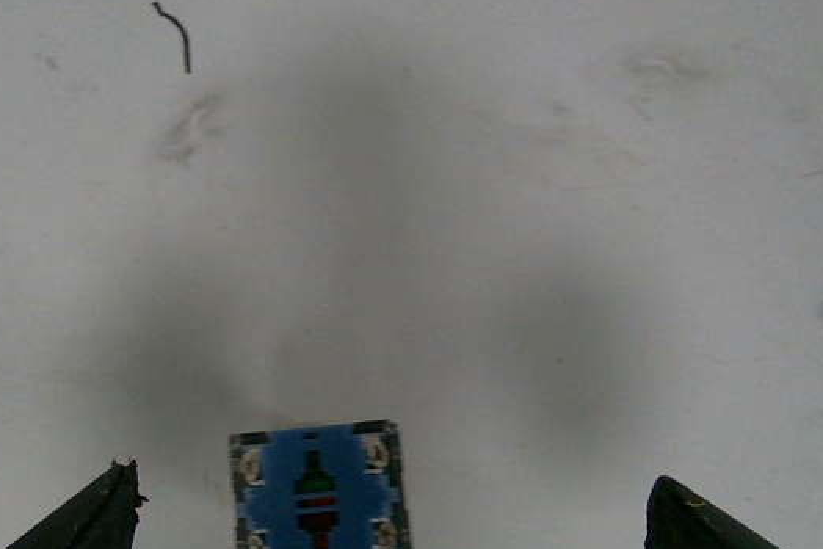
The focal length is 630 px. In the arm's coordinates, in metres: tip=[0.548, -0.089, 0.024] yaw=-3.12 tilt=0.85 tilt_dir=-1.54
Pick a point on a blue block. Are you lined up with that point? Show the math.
Blue block: pixel (319, 490)
Where the gripper would land if lowered straight down: (371, 484)
Offset right in the image ≈ -0.011 m
Offset up in the image ≈ -0.001 m
Image right, in the arm's axes = (cos(yaw), sin(yaw)) = (cos(-3.12), sin(-3.12)) = (-1.000, -0.022)
Image up, in the arm's axes = (-sin(yaw), cos(yaw)) = (0.022, -1.000)
Move = offset right × image right + offset up × image up = -0.011 × (-1.000, -0.022) + (-0.001) × (0.022, -1.000) = (0.011, 0.001) m
Target = tip + move = (0.548, -0.089) + (0.011, 0.001) = (0.559, -0.088) m
Distance to move = √(0.011² + 0.001²) = 0.011 m
Lined up (within 0.02 m)? 0.011 < 0.02, so yes
